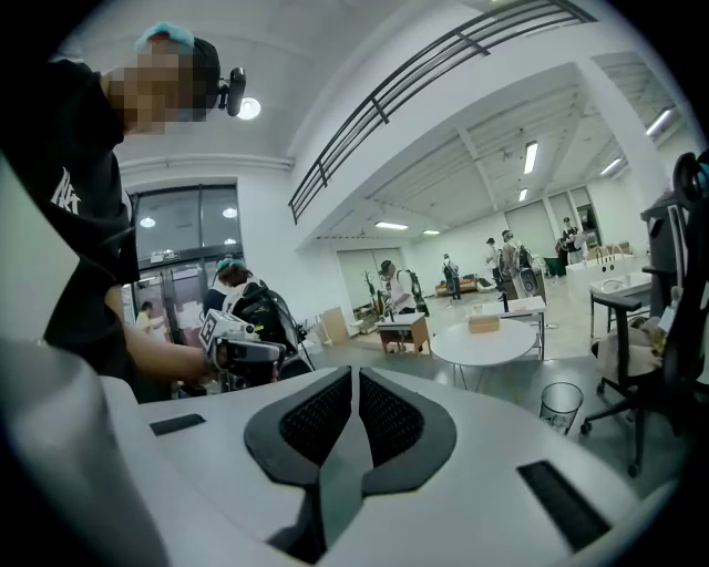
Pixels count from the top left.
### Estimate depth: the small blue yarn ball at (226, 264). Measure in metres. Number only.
Small blue yarn ball not found

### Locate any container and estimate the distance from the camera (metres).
(483, 325), 0.70 metres

